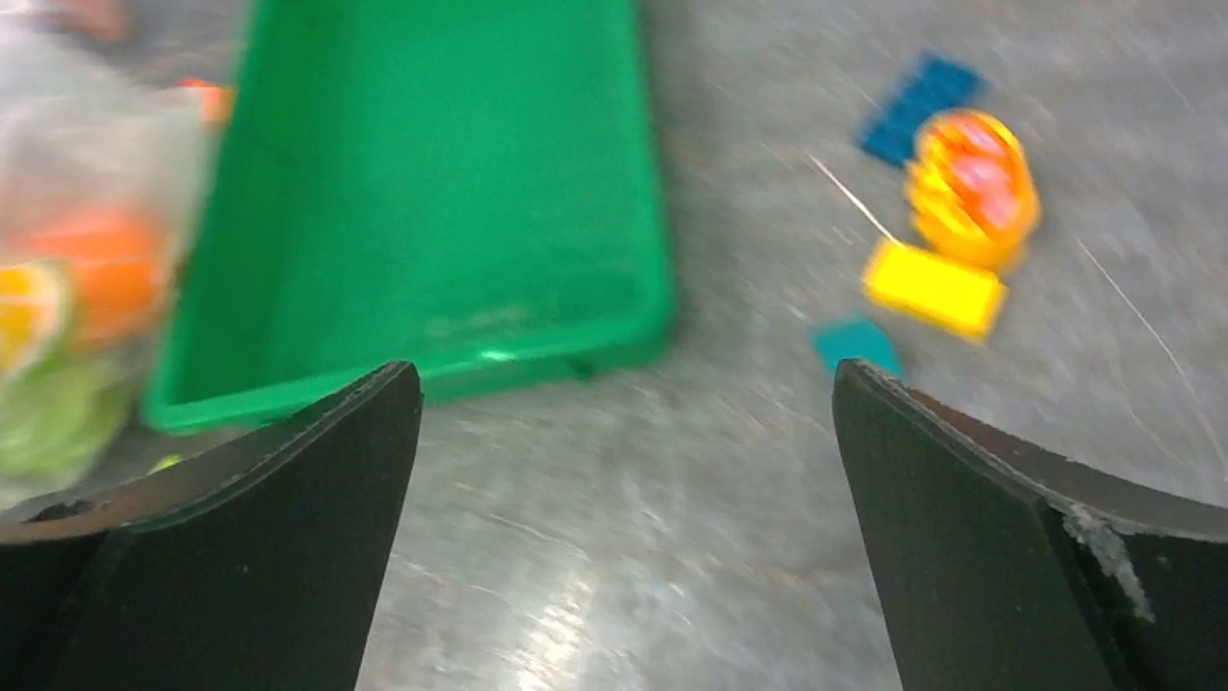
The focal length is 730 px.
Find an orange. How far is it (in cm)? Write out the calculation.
Position in the image: (104, 242)
Edges: (73, 211), (145, 330)
Apparent size = √((145 − 73)² + (330 − 211)²) = 139 px
Actual size ≈ 6.6 cm
Depth = focal length × actual size / apparent size = 730 × 6.6 / 139 = 34.7 cm
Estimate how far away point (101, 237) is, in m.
0.353
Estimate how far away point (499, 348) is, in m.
0.289
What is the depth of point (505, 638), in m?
0.299
